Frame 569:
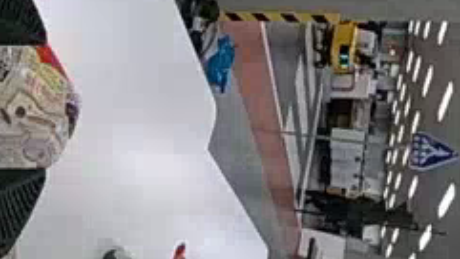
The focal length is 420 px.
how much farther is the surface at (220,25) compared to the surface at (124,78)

2.51 m

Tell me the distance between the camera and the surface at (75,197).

0.40 m

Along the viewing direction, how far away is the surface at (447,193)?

8.13 m

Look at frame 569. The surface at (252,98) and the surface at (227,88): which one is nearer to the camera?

the surface at (227,88)

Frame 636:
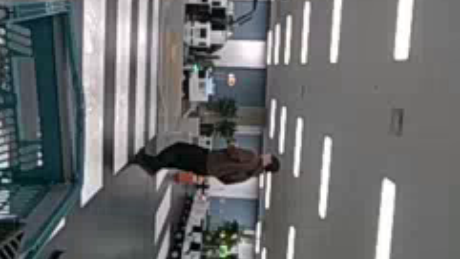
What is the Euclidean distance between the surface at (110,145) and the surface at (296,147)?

5.72 m

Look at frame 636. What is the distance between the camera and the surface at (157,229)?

7.24 m

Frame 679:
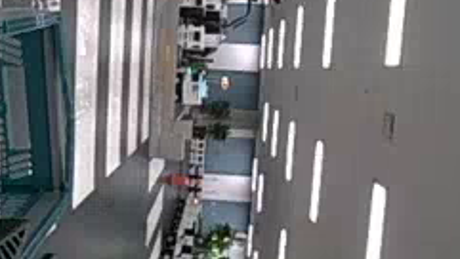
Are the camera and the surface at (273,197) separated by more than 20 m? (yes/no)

no

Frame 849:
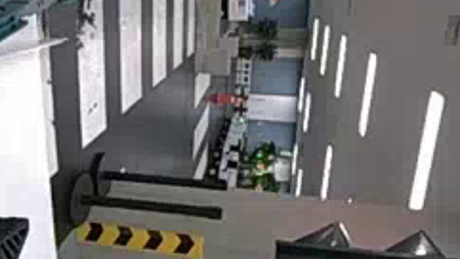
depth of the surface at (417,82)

4.59 m

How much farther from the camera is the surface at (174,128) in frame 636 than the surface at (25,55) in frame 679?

6.90 m

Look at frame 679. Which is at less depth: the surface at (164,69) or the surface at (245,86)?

the surface at (164,69)

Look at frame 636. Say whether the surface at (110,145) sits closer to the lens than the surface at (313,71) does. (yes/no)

yes

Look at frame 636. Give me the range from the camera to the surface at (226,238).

10.97 m

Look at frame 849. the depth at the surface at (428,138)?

4.17 m

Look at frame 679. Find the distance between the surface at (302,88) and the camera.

8.05 m

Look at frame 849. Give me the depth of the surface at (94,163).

2.73 m

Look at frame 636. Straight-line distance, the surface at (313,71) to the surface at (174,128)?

2.74 m

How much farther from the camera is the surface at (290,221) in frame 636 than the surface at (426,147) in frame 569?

4.16 m

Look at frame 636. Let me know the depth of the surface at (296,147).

8.94 m

